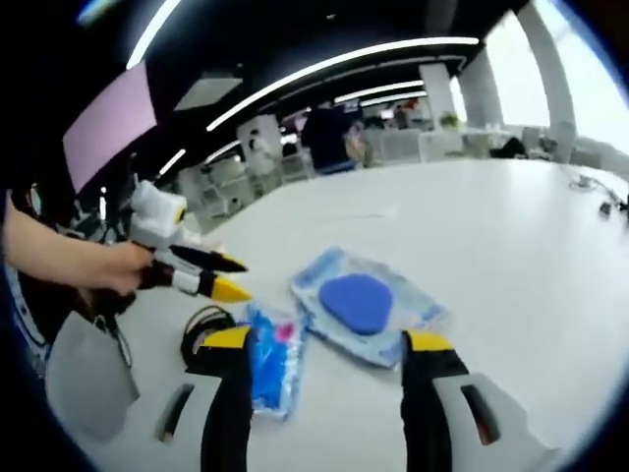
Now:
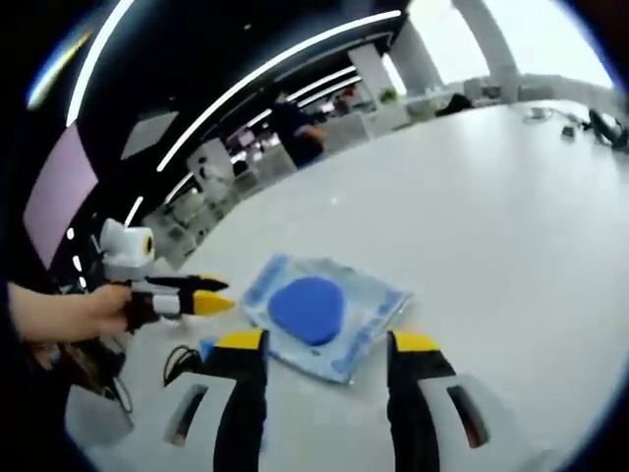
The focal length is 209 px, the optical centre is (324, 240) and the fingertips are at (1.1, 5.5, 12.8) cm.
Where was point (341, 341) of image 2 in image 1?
[387, 336]
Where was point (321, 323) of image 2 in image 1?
[370, 316]
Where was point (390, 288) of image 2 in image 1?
[435, 301]
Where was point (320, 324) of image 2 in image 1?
[369, 318]
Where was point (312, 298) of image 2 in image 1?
[363, 293]
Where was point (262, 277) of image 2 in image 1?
[318, 263]
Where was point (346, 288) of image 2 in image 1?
[396, 293]
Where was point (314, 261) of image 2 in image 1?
[370, 262]
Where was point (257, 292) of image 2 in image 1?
[310, 276]
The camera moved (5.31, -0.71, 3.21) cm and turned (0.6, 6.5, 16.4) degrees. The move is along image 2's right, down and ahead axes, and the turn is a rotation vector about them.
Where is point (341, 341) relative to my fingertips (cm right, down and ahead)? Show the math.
Same point in image 1: (387, 336)
Lens distortion: too large to triangulate
Depth ~ 16.7 cm
Right of the camera ~ 1.4 cm
Down from the camera ~ 8.9 cm
Offset = (right, down, depth) - fingertips = (1.4, 8.9, 16.7) - (1.1, 5.5, 12.8) = (0.3, 3.4, 3.9) cm
Between the fingers? no
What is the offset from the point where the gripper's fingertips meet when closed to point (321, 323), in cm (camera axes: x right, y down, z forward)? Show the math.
Same point in image 1: (370, 316)
Lens distortion: too large to triangulate
Depth ~ 19.2 cm
Right of the camera ~ -0.3 cm
Down from the camera ~ 8.1 cm
Offset = (right, down, depth) - fingertips = (-0.3, 8.1, 19.2) - (1.1, 5.5, 12.8) = (-1.4, 2.6, 6.4) cm
Between the fingers? no
